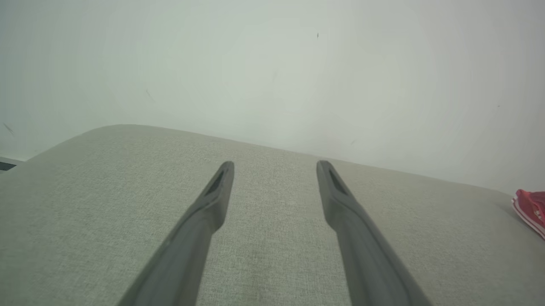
- What's the distance from my viewpoint to the spot at pixel (178, 124)?
a) 68 in b) 47 in c) 23 in d) 33 in
- c)
- Depth to the spot at pixel (175, 151), please.
a) 14 in b) 30 in
- a)
- Depth of the spot at pixel (396, 29) from the viewer?
a) 30 in b) 19 in
- b)
